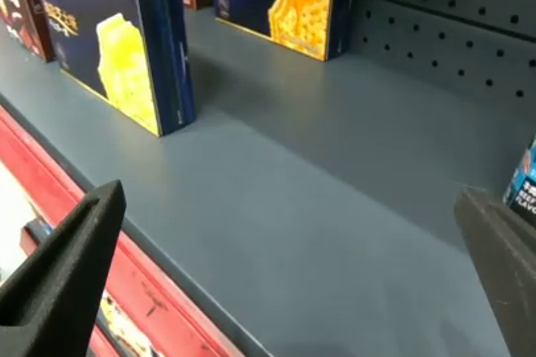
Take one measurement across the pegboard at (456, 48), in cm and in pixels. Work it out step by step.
Actual size ≈ 5.7 cm
Opposite edges: (444, 88), (464, 23)
Size in pixels = √((464 - 444)² + (88 - 23)²) = 68 px
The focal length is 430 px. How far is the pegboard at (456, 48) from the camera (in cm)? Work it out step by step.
Depth = focal length × actual size / size in pixels = 430 × 5.7 / 68 = 36.0 cm
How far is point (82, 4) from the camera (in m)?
0.318
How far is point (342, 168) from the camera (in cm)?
31.3
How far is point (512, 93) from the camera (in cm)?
36.9
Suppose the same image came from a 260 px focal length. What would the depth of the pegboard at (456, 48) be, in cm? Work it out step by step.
Depth = focal length × actual size / size in pixels = 260 × 5.7 / 68 = 21.8 cm
